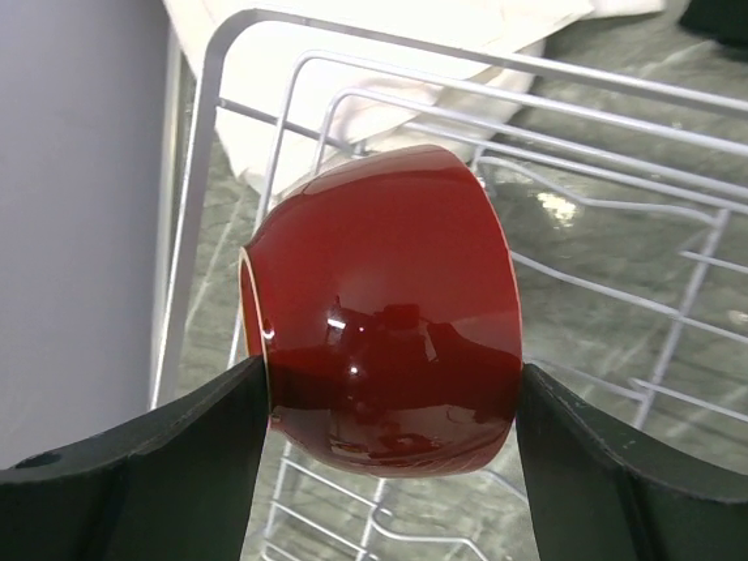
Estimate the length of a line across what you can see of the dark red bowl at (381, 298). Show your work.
True size ≈ 9.4 cm
Opposite edges: (351, 164), (413, 475)
Apparent size = √((413 - 351)² + (475 - 164)²) = 317 px
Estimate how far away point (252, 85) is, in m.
0.275
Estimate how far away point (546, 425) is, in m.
0.114
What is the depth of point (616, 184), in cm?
24.3
